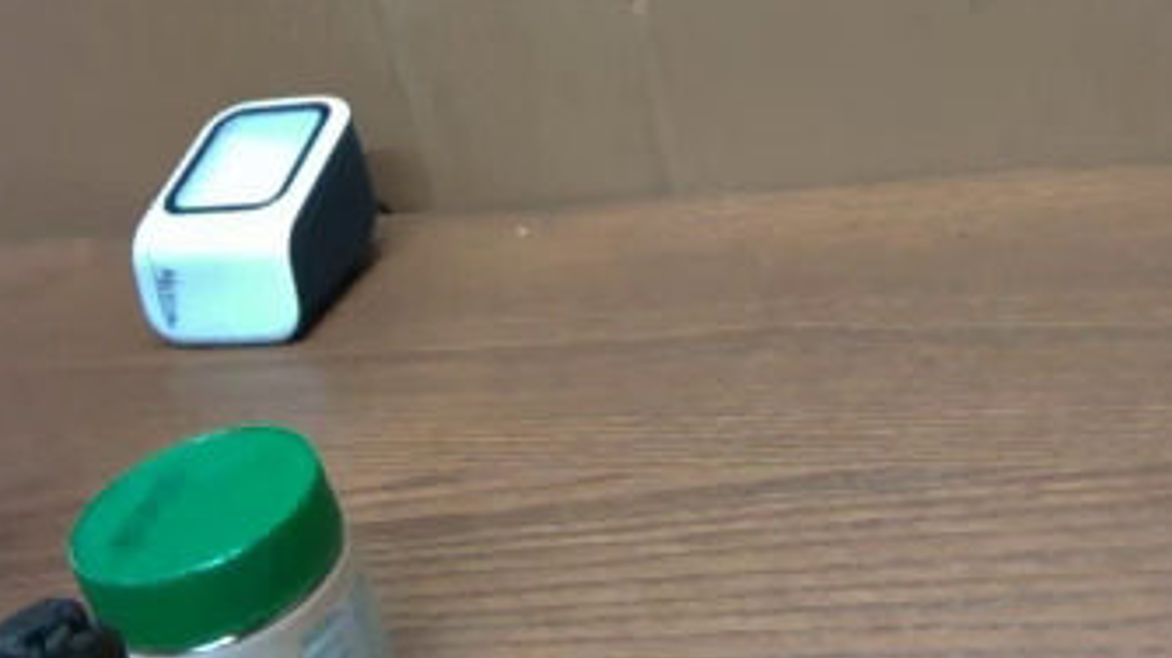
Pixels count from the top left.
- Would an on-camera flash light the jar less strongly than the scanner? Answer in JSON.
- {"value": "no"}
- If the rule is 'grab the scanner unless it is closer to the camera than the jar', should the scanner be grabbed? Answer in JSON.
- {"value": "yes"}
- If we cropped this photo down to only its left half, would the scanner still be in it? Answer in JSON.
- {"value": "yes"}
